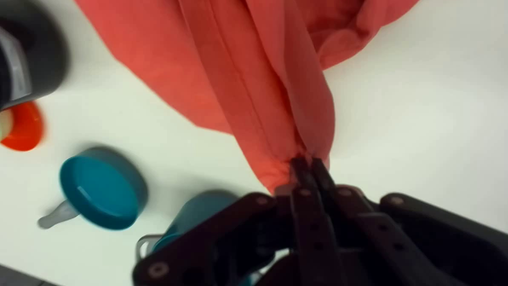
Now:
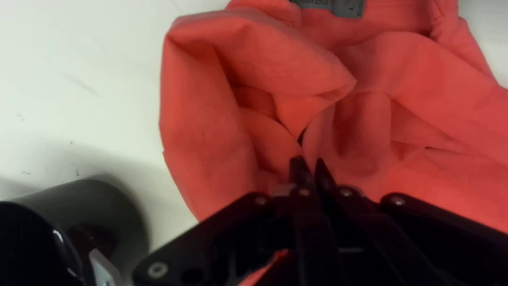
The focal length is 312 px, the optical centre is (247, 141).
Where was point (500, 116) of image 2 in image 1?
out of view
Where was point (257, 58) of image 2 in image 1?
out of view
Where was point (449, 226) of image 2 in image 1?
on the gripper
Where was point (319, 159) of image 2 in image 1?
moved
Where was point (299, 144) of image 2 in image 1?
out of view
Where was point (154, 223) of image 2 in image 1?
[68, 29]
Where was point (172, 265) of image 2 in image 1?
on the gripper
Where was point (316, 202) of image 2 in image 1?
on the gripper
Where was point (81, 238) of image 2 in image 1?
out of view
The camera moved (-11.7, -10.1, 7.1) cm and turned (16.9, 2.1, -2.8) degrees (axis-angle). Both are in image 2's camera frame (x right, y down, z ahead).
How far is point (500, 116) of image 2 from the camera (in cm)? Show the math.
Same point in image 1: out of view, so can't triangulate
Depth by eye ≈ 18.6 cm
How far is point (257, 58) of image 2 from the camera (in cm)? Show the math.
Same point in image 1: out of view, so can't triangulate
Depth by eye ≈ 16.1 cm
